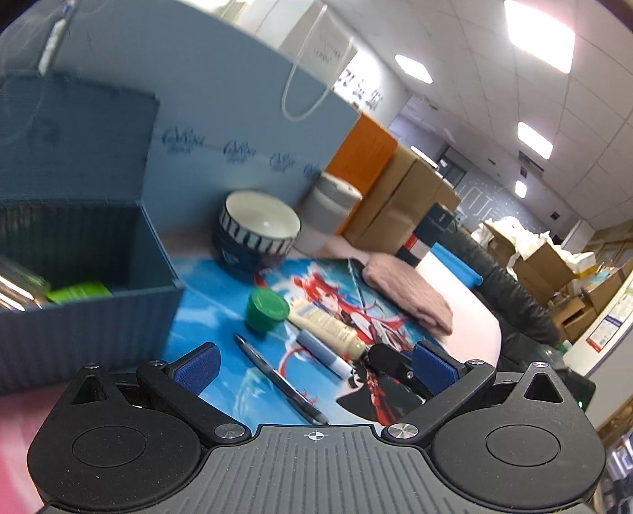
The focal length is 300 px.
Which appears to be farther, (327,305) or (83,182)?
(327,305)

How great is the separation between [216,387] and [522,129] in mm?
4622

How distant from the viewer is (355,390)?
0.340 meters

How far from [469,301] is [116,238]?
1158 millimetres

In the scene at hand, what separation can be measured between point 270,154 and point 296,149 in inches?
2.01

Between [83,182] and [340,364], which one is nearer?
[83,182]

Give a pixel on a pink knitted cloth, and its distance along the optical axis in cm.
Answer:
(407, 297), 58.6 cm

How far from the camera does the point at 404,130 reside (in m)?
5.934

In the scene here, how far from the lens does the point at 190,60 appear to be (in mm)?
210

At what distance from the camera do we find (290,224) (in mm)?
397

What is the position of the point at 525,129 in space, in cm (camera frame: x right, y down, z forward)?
(290.2, -200.1, 299.5)

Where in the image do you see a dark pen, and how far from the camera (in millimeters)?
(276,377), 283 millimeters

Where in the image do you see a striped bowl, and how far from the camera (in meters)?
(257,233), 0.350 meters

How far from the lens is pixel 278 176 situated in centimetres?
43.9

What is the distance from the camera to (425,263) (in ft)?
3.551

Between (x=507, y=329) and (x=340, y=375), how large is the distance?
157.6cm

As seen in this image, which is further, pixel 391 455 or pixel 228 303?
pixel 228 303

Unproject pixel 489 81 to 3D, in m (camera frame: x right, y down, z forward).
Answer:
(2.101, -2.346, 2.588)

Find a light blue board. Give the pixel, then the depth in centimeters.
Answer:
[237, 118], 30.6 centimeters

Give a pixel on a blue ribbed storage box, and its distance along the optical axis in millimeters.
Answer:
[91, 316], 141 millimeters

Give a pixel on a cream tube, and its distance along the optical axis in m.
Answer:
(325, 324), 0.370 m

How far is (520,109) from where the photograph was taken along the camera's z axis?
2.625 m

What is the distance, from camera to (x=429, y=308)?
0.583 meters
